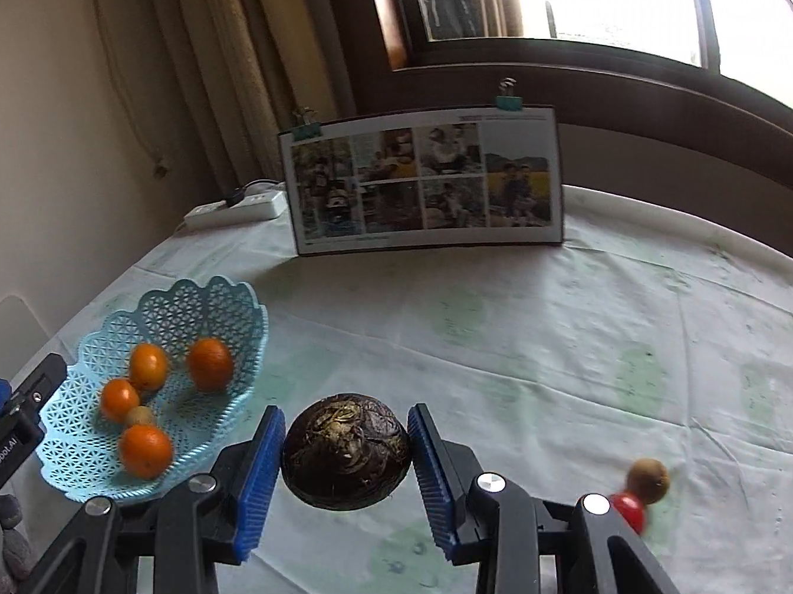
Prompt: quick q: the dark wrinkled fruit at pixel 344,458 or the clipped photo board at pixel 449,176, which is smaller in real life?
A. the clipped photo board
B. the dark wrinkled fruit
Response: B. the dark wrinkled fruit

Prompt: Which is it for the clipped photo board at pixel 449,176 to reach the dark wrinkled fruit at pixel 344,458: farther from the camera, or closer to it?
A. closer
B. farther
Response: A. closer

Prompt: If the clipped photo board at pixel 449,176 had to go to where the light blue lattice basket at pixel 79,447 is, what would the move be in the camera's left/right, up/down and forward/back directions?
A. 31.7 cm right / 24.5 cm up / 10.9 cm back
B. 31.7 cm left / 24.5 cm up / 10.9 cm back
C. 31.7 cm left / 24.5 cm down / 10.9 cm back
D. 31.7 cm right / 24.5 cm down / 10.9 cm back
Response: C. 31.7 cm left / 24.5 cm down / 10.9 cm back

Prompt: Taking the dark wrinkled fruit at pixel 344,458 as the reference point, is the light blue lattice basket at pixel 79,447 to the right or to the left in the picture?
A. right
B. left
Response: B. left

Prompt: In the photo, compared with the clipped photo board at pixel 449,176, is the dark wrinkled fruit at pixel 344,458 down or up?
A. down
B. up
Response: A. down

